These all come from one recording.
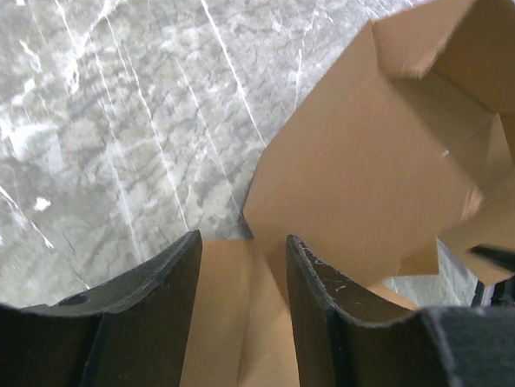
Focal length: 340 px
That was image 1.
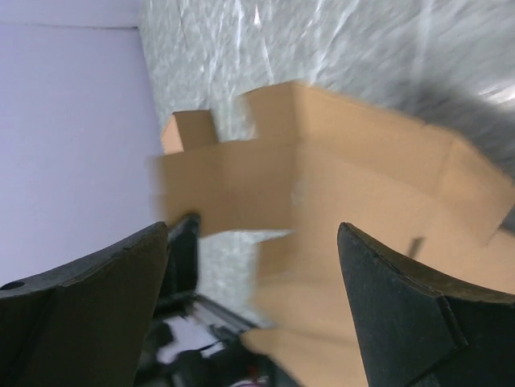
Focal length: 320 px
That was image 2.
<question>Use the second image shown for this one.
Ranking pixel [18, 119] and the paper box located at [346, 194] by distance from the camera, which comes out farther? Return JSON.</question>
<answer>{"answer": "pixel [18, 119]"}</answer>
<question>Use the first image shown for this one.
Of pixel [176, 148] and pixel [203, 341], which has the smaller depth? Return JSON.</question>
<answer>{"answer": "pixel [203, 341]"}</answer>
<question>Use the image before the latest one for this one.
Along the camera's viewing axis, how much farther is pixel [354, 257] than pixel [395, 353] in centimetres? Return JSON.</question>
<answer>{"answer_cm": 13.0}</answer>
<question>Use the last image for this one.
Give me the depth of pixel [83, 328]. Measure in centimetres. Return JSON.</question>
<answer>{"answer_cm": 8.1}</answer>
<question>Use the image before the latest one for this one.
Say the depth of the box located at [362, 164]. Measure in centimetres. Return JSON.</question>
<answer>{"answer_cm": 15.3}</answer>
